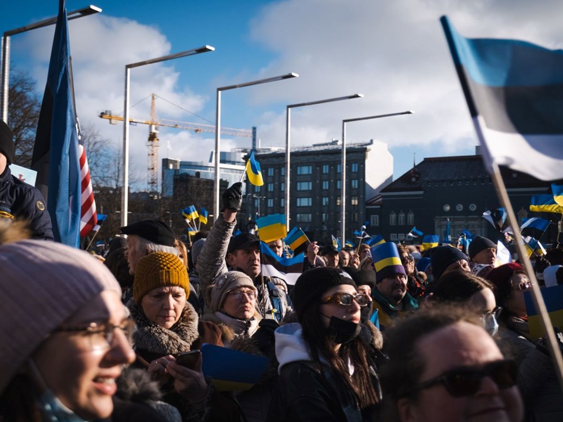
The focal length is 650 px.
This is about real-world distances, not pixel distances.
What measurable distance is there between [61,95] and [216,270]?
246cm

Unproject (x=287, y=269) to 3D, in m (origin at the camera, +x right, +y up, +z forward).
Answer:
(0.07, -0.66, 7.27)

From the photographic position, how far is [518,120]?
250 cm

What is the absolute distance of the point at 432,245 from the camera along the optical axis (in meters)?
24.4

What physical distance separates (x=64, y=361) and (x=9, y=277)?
11.8 inches

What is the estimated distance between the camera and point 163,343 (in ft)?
12.1

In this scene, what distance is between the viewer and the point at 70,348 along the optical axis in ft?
6.24

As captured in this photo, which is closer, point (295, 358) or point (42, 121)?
point (295, 358)

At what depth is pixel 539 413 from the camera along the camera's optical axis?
3923 millimetres

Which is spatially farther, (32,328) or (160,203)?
(160,203)

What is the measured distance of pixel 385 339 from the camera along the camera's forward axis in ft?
9.21

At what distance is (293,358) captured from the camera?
3.40 m

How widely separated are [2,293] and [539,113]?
205 cm

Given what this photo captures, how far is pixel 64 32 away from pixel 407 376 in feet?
19.3

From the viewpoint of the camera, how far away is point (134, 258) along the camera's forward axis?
528 cm

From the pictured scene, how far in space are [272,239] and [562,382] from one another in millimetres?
6749

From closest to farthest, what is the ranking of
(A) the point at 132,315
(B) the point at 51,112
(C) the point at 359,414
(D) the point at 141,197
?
(C) the point at 359,414
(A) the point at 132,315
(B) the point at 51,112
(D) the point at 141,197

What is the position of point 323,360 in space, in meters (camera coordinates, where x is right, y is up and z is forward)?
(0.22, -0.80, 3.45)

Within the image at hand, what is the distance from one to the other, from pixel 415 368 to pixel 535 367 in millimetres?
1857

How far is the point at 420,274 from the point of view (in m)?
10.3

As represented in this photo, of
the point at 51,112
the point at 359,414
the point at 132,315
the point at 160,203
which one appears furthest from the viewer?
the point at 160,203

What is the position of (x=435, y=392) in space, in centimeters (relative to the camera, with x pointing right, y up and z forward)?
(54, -64, 228)

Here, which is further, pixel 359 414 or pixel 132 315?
pixel 132 315
